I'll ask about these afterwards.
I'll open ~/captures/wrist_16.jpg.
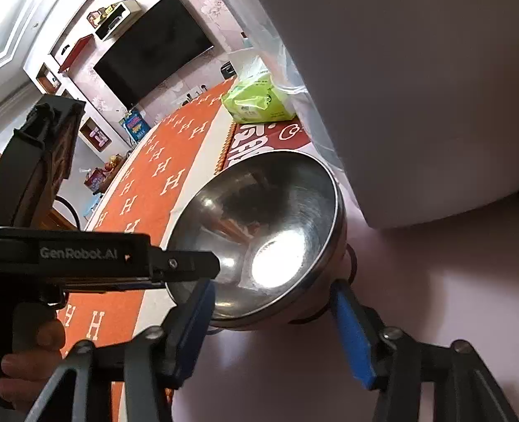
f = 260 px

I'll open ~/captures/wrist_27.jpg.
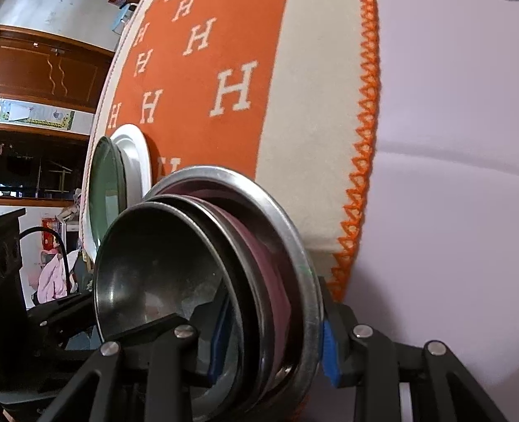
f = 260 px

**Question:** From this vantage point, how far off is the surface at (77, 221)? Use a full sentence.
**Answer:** The camera is separated from the surface at (77, 221) by 225.9 centimetres.

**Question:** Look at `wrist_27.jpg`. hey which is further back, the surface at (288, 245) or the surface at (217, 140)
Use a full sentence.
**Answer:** Of the surface at (288, 245) and the surface at (217, 140), the one with the larger depth is the surface at (217, 140).

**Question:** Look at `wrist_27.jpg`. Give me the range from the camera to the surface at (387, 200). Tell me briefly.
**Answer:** The depth at the surface at (387, 200) is 12.7 centimetres.

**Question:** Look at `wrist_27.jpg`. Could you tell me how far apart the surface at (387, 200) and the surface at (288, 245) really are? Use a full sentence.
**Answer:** As the crow flies, the surface at (387, 200) to the surface at (288, 245) is 6.5 centimetres.

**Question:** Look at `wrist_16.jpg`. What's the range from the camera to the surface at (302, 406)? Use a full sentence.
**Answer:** In camera coordinates, the surface at (302, 406) has a depth of 11.7 centimetres.

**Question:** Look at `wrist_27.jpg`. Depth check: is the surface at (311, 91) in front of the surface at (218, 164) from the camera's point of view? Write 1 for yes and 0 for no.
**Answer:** 1

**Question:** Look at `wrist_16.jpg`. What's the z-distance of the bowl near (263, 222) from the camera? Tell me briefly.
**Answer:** The depth at the bowl near (263, 222) is 19.2 centimetres.

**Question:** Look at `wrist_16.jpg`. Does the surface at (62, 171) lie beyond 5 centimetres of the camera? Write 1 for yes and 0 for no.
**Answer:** 1

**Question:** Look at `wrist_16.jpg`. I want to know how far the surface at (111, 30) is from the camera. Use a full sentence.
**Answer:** From where the picture was taken, the surface at (111, 30) is about 141.0 centimetres away.

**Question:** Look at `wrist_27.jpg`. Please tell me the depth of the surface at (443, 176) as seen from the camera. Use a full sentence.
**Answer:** The camera is separated from the surface at (443, 176) by 10.8 centimetres.

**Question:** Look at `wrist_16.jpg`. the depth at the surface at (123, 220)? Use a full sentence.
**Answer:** The camera sees the surface at (123, 220) at a depth of 45.5 centimetres.

